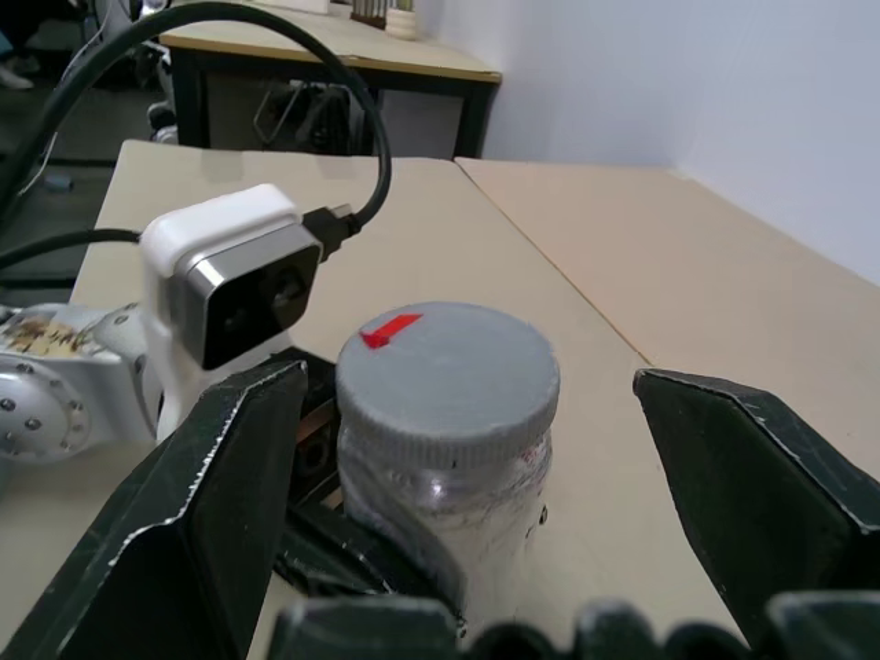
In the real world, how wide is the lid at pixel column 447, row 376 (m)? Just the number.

0.046

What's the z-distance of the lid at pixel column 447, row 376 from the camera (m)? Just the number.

0.116

